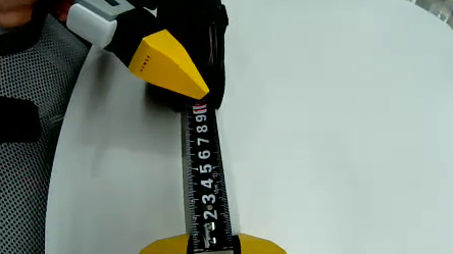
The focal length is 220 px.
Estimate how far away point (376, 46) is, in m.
0.213
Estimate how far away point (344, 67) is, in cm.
19.3
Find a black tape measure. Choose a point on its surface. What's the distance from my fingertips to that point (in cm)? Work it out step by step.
Where the fingertips would meet: at (219, 226), depth ~ 12.5 cm
Black tape measure: at (209, 224), depth ~ 11.0 cm
Forward = object depth - fingertip depth = 11.0 - 12.5 = -1.5 cm
Right of the fingertips ~ -0.6 cm
Down from the fingertips ~ -0.8 cm
Distance = sqrt(forward**2 + right**2 + down**2) = sqrt((-1.5)**2 + (-0.6)**2 + (-0.8)**2) = 1.8 cm
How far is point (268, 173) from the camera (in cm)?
14.5
